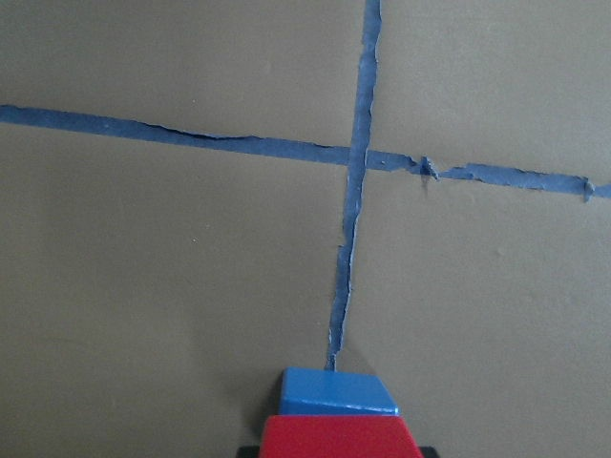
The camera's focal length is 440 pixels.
From the viewpoint of this photo, the spot at (x=511, y=156) is 24.2 centimeters away.
A straight line from the spot at (x=511, y=156) to the spot at (x=584, y=117) would be 4.7 centimeters long.
The spot at (x=584, y=117) lies at roughly 24.4 centimeters from the camera.
By my estimate, the spot at (x=592, y=35) is 24.7 centimeters from the camera.
From where the picture was taken, the spot at (x=512, y=300) is about 23.8 centimeters away.
The distance separating the spot at (x=203, y=383) and the spot at (x=592, y=35) is roughly 28.5 centimeters.
